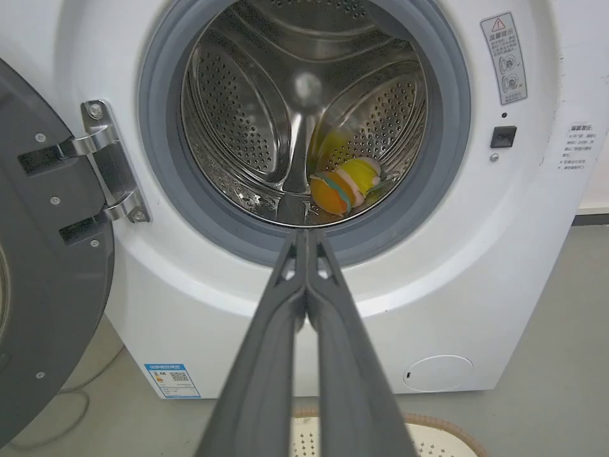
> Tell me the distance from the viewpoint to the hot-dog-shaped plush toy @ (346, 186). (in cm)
66.7 cm
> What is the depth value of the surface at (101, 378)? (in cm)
67.8 cm
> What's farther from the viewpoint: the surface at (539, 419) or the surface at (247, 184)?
the surface at (247, 184)
